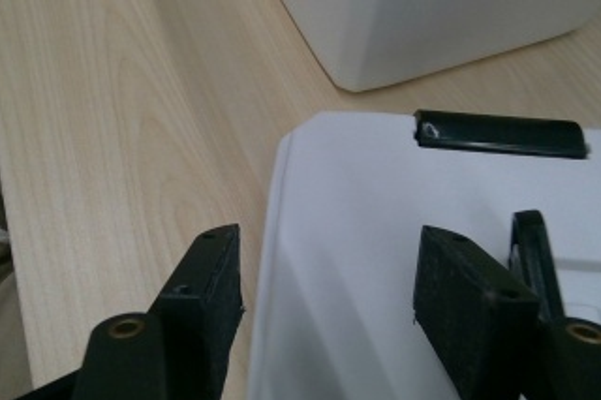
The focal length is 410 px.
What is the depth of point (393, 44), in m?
0.18
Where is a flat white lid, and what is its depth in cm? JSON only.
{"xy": [361, 188], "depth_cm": 15.4}
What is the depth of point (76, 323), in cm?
15.8
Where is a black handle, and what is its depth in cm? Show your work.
Position in the image: (500, 132)
Edge pixels: (416, 128), (585, 141)
Apparent span = √((585 - 416)² + (141 - 128)²) = 169 px
True span ≈ 6.8 cm
Depth = focal length × true span / apparent span = 410 × 6.8 / 169 = 16.5 cm
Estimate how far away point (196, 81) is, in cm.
21.0
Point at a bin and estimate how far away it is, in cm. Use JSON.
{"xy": [438, 38], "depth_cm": 18.9}
